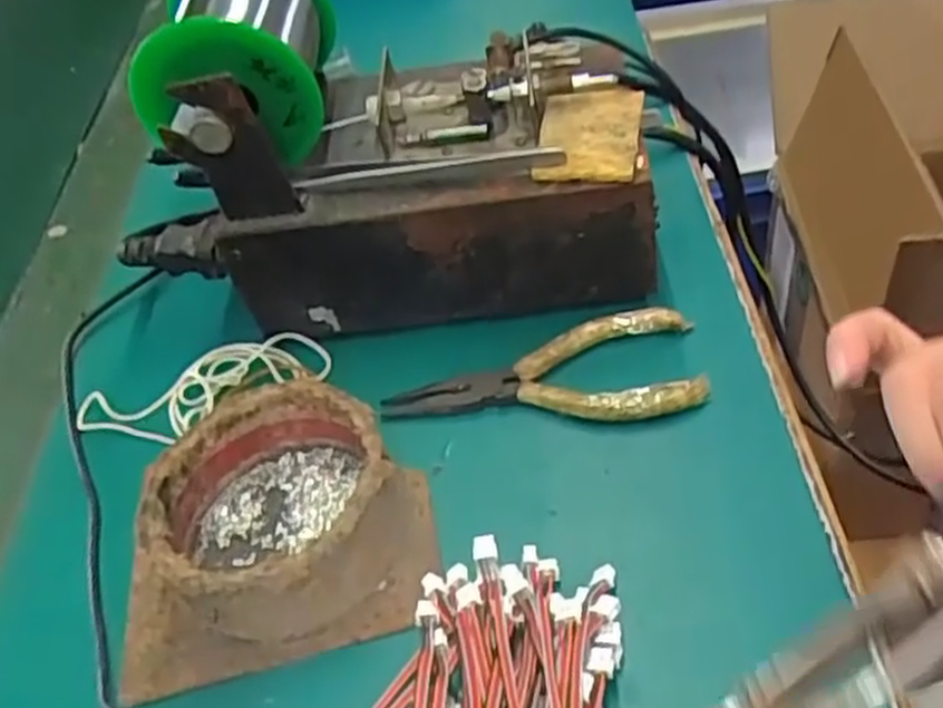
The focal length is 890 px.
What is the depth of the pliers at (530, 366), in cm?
36.9
